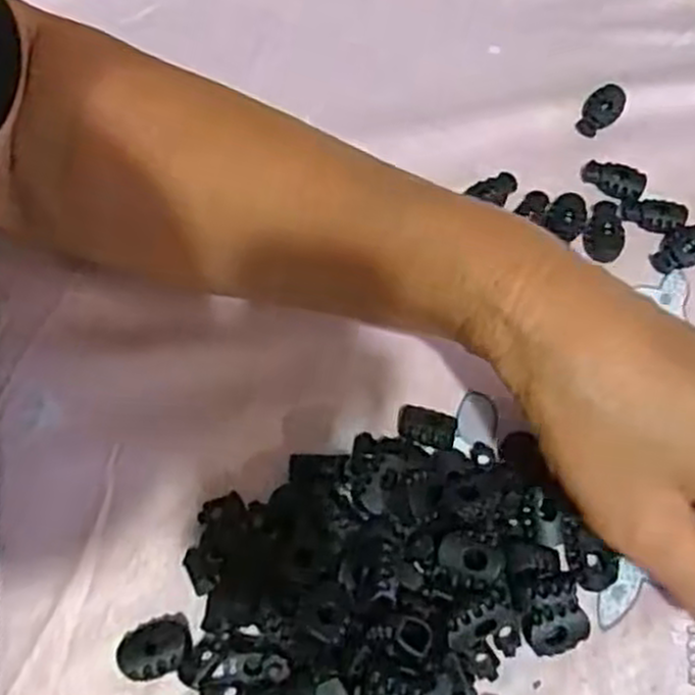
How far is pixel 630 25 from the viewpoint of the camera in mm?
405

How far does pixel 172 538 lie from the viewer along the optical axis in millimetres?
301

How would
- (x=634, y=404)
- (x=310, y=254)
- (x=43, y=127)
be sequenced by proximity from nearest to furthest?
(x=634, y=404) → (x=310, y=254) → (x=43, y=127)

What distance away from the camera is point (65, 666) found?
28.4 cm

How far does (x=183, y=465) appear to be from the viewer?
0.312 m

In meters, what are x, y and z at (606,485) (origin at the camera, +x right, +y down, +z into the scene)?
(0.073, 0.039, 0.217)

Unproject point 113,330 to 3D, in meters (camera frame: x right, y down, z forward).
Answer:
(-0.092, -0.008, 0.339)

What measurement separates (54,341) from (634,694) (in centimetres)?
25.6

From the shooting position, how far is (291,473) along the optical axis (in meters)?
0.303

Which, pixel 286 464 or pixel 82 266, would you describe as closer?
pixel 286 464

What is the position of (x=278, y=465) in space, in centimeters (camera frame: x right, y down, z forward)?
(-2.4, 4.3, 30.6)

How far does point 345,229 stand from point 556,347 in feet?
0.248

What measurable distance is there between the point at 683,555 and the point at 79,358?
0.237 metres

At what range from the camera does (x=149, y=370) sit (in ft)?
1.085

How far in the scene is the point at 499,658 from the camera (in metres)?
0.273

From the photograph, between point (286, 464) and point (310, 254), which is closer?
point (310, 254)

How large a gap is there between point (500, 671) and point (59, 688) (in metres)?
0.144

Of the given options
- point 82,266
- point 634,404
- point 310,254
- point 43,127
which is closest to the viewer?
point 634,404

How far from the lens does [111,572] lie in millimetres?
298

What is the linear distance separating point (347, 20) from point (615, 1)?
15.0cm

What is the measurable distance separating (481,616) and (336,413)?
97mm

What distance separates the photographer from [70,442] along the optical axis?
1.056ft
